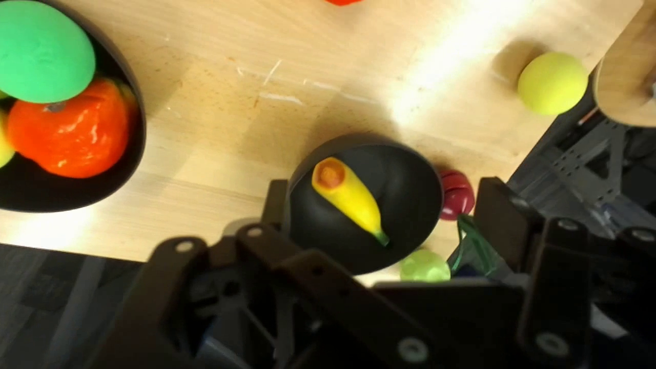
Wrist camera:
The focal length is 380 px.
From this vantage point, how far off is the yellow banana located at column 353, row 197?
364 millimetres
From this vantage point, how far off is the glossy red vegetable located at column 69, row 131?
266 millimetres
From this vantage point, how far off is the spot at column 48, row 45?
216 millimetres
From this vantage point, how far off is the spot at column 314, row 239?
412 millimetres
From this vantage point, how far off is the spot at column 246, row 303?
111 millimetres
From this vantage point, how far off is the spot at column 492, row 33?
364 millimetres
